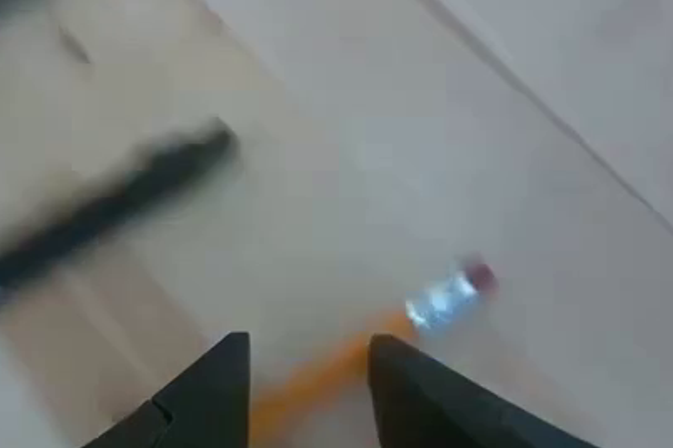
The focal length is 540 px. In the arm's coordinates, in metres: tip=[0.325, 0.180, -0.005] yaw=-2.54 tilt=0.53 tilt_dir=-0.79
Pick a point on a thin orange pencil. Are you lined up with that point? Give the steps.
Thin orange pencil: pixel (329, 373)
Going straight down, the gripper lands at: (313, 352)
Error right in the picture: about 0.004 m
Error up in the picture: about -0.005 m
Picture right, in the arm's axes = (cos(yaw), sin(yaw)) = (cos(-2.54), sin(-2.54)) = (-0.824, -0.566)
Picture up, in the arm's axes = (-sin(yaw), cos(yaw)) = (0.566, -0.824)
Move = error right * picture right + error up * picture up = 0.004 * (-0.824, -0.566) + (-0.005) * (0.566, -0.824) = (-0.006, 0.002) m
Goal = tip + move = (0.325, 0.180) + (-0.006, 0.002) = (0.319, 0.182) m
Distance to move = sqrt((-0.006)^2 + 0.002^2) = 0.006 m
Lined up (within 0.02 m)? 0.006 < 0.02, so yes
